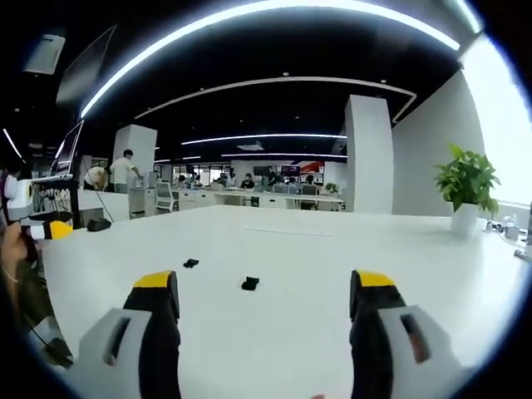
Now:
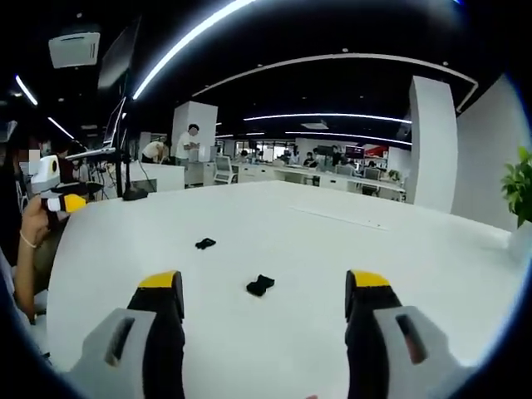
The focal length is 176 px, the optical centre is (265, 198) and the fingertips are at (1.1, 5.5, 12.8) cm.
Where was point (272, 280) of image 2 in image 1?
[257, 279]
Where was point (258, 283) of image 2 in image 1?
[248, 282]
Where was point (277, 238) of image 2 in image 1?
[244, 252]
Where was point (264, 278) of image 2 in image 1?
[251, 278]
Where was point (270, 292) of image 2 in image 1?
[259, 288]
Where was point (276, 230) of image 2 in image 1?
[241, 247]
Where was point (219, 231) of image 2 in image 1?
[195, 253]
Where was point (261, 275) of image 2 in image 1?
[248, 277]
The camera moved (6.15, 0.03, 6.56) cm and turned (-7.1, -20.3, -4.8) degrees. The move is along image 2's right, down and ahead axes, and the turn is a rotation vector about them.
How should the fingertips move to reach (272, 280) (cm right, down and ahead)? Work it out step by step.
Match in image 1: (257, 279)
Lens distortion: small
With the camera's turn undone = (257, 279) rotated by (7.1, 20.3, 4.8) degrees = (314, 258)
Disparity in x = 314 − 272 = 42 px
Pixels from centre = 314 − 265 = 49 px
Depth = (focal length × move right − pixels from centre × move ahead) ÷ disparity = (176 × 6.15 − 49 × 6.56) ÷ 42 = (1082.4 − 321.44) ÷ 42 = 760.96 ÷ 42 = 18.1 cm
Right of the camera ≈ 0.8 cm
Down from the camera ≈ 9.2 cm
Offset = (right, down, depth) − fingertips = (0.8, 9.2, 18.1) − (1.1, 5.5, 12.8) = (-0.3, 3.7, 5.3) cm
Would closing now pinch that exact spot? no
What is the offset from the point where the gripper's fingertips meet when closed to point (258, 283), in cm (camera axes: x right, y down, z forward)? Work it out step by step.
Match in image 1: (248, 282)
Lens distortion: small
With the camera's turn undone = (248, 282) rotated by (7.1, 20.3, 4.8) degrees = (305, 259)
Disparity in x = 305 − 258 = 47 px
Pixels from centre = 305 − 265 = 40 px
Depth = (focal length × move right − pixels from centre × move ahead) ÷ disparity = (176 × 6.15 − 40 × 6.56) ÷ 47 = (1082.4 − 262.4) ÷ 47 = 820 ÷ 47 = 17.4 cm
Right of the camera ≈ -0.7 cm
Down from the camera ≈ 9.1 cm
Offset = (right, down, depth) − fingertips = (-0.7, 9.1, 17.4) − (1.1, 5.5, 12.8) = (-1.8, 3.6, 4.6) cm
Would closing now pinch that exact spot? no
